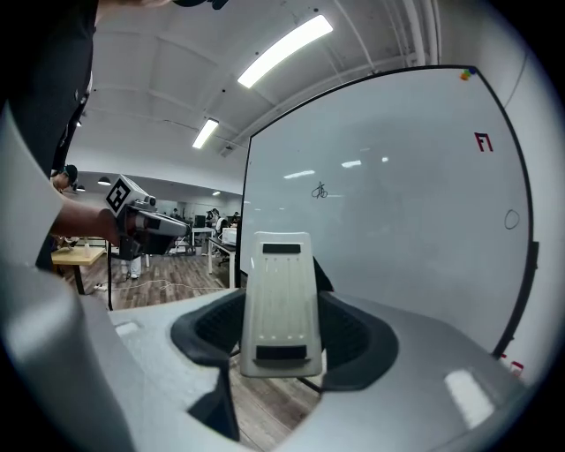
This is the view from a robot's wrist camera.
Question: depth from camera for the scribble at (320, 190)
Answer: 49.7 cm

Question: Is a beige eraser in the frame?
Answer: yes

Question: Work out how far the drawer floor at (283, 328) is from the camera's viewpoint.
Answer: I don't see any drawer floor in this image.

